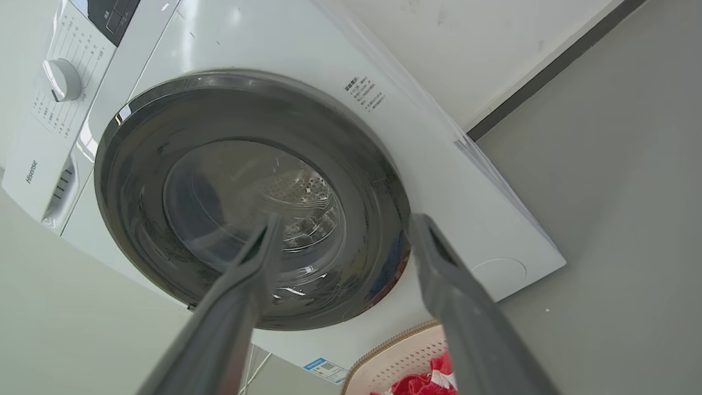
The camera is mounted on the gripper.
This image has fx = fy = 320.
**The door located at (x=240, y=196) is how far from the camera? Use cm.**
about 54.3 cm

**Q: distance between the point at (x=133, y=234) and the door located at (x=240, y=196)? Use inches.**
about 7.2 in

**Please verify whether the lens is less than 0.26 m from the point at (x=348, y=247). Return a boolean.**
false

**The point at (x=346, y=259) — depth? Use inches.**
about 20.9 in

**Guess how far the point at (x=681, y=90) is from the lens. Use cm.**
about 62.8 cm

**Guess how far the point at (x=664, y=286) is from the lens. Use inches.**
about 18.4 in

